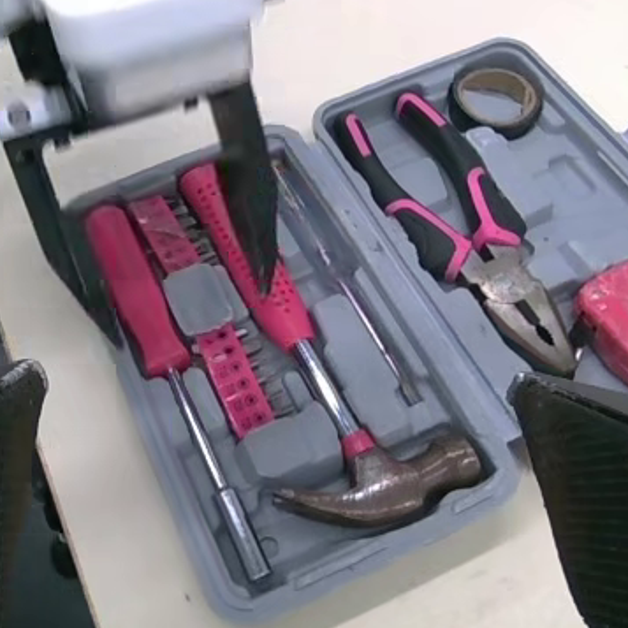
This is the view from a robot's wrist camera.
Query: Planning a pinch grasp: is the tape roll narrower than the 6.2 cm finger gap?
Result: yes
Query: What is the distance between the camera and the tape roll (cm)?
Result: 33.2
